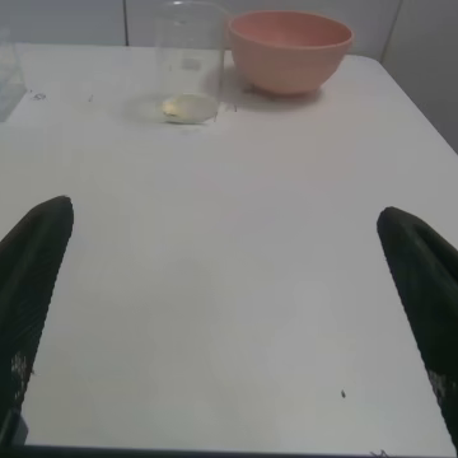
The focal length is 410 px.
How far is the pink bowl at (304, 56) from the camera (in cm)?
45.8
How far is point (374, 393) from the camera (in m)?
0.231
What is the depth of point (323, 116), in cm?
48.4
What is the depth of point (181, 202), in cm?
35.4
